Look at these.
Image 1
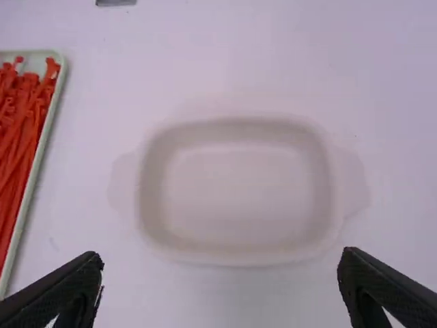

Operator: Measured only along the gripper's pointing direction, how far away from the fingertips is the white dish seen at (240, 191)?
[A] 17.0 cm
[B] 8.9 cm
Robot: A
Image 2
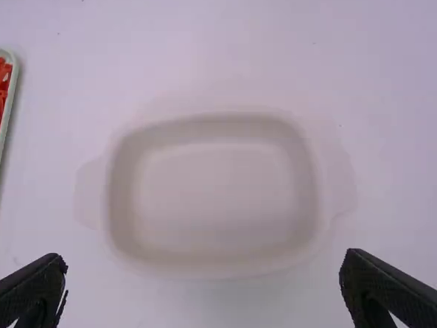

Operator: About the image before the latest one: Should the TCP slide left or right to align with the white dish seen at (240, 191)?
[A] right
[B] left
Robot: A
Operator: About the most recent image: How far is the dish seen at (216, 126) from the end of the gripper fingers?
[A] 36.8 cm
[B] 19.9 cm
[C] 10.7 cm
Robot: B
